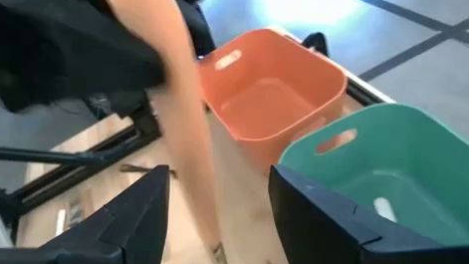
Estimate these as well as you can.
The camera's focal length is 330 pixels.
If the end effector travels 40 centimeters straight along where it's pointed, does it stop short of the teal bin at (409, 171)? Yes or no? No
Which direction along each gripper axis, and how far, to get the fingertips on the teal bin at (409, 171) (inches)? 10.9 inches to the right, 6.1 inches down and 11.6 inches forward
